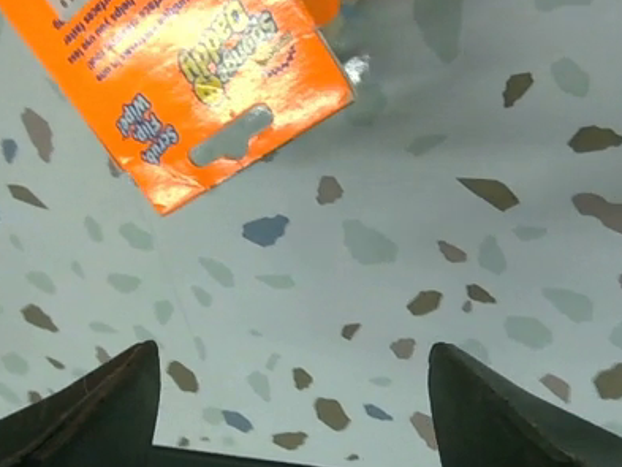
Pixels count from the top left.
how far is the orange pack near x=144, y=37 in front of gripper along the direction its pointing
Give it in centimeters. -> 5
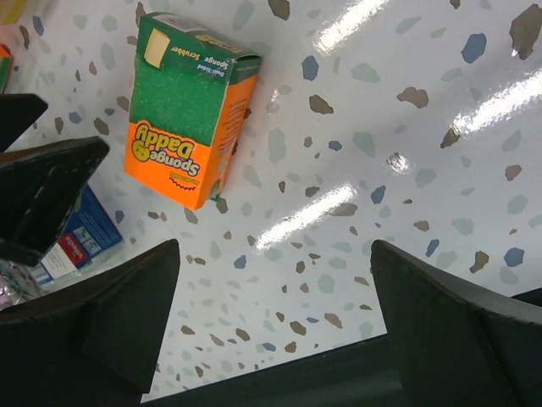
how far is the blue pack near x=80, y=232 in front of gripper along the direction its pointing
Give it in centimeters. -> 11
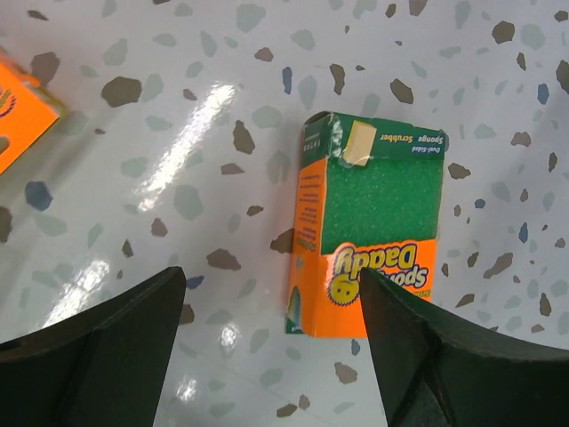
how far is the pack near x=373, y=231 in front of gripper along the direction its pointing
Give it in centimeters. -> 4
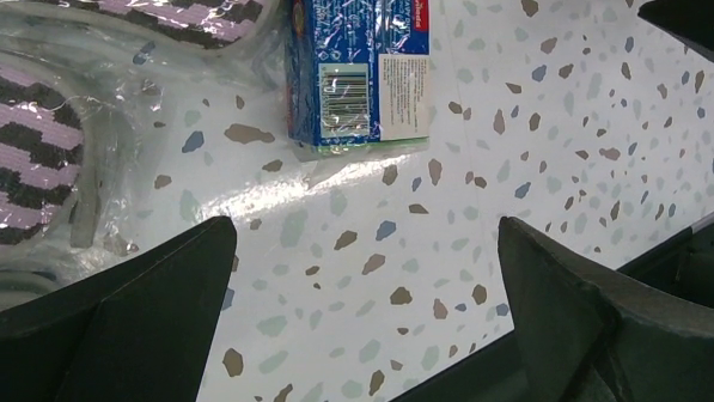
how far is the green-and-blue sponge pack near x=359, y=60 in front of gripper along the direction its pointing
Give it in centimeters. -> 13
